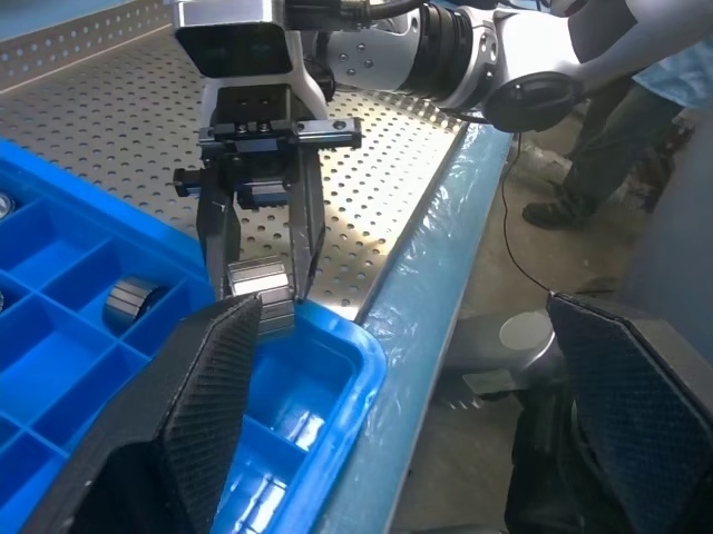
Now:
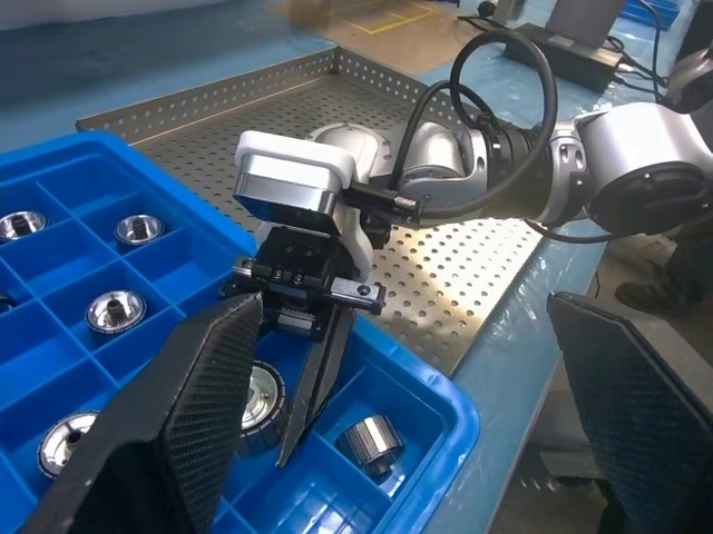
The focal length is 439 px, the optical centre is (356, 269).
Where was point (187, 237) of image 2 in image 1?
[45, 211]
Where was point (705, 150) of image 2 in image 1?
[572, 58]
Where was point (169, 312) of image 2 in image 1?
[32, 299]
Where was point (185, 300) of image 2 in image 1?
[50, 284]
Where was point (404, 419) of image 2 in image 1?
[314, 369]
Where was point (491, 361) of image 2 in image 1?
[400, 295]
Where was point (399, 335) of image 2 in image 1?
hidden
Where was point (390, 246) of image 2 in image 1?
hidden
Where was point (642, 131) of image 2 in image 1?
[516, 42]
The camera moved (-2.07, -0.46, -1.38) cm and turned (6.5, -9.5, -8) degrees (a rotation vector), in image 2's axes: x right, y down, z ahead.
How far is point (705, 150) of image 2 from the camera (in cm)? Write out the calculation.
Match in image 1: (572, 58)
Lens distortion: too large to triangulate
Depth ≈ 24.3 cm
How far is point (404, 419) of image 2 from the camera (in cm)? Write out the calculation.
Match in image 1: (314, 369)
Lens distortion: small
Corrected for the turn = (314, 369) rotated by (-6.5, 9.5, 8) degrees = (369, 420)
Parallax in x = 369 − 404 = -35 px
Pixels from centre = 369 − 356 = 13 px
Depth = (focal length × move right − pixels from centre × move ahead) ÷ parallax = (439 × (-2.07) − 13 × (-1.38)) ÷ (-35) = (-908.73 − (-17.94)) ÷ (-35) = -890.79 ÷ (-35) = 25.5 cm
